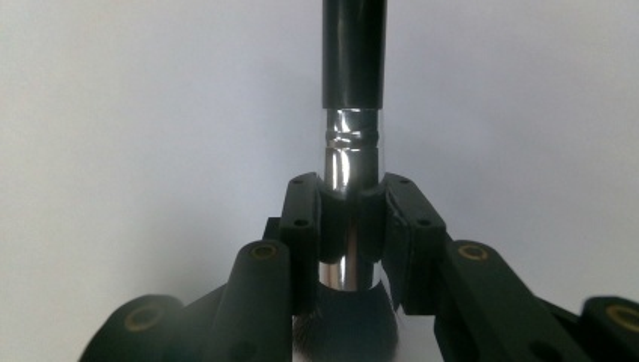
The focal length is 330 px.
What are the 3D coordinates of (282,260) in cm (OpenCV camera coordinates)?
(-0.7, 1.6, 6.7)

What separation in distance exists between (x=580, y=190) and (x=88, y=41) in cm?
30.7

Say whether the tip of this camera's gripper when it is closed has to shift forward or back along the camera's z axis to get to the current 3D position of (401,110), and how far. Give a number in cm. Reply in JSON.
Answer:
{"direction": "forward", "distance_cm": 6.8}

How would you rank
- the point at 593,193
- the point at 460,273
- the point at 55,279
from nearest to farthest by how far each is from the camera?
the point at 460,273 < the point at 593,193 < the point at 55,279

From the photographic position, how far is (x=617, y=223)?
154 mm

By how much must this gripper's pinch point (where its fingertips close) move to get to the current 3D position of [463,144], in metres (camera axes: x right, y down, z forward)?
(0.067, -0.026, 0.059)

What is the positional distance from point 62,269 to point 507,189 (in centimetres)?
24.2

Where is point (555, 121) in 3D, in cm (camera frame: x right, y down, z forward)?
(12.3, -3.1, 16.9)

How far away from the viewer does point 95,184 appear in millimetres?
192

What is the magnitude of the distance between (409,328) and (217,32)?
20.3 cm

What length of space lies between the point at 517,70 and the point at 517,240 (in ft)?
0.305

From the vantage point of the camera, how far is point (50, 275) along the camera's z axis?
18.1 cm

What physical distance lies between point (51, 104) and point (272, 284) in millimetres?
232

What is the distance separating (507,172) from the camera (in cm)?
16.5

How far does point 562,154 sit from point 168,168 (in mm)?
212

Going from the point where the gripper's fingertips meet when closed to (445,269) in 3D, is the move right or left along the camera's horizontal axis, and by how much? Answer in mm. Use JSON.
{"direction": "right", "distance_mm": 17}

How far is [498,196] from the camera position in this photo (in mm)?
163

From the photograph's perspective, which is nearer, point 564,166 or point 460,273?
point 460,273

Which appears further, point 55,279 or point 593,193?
point 55,279

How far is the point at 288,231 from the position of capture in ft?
0.240

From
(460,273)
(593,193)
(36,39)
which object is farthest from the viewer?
(36,39)

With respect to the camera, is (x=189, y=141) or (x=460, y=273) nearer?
(x=460, y=273)

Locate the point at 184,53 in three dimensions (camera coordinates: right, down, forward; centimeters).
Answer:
(-8.5, -8.1, 20.7)

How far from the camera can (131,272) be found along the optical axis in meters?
0.176

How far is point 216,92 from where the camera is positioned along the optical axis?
19.7cm

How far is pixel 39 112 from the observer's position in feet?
0.687

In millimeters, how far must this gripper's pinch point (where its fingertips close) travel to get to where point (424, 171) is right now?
75
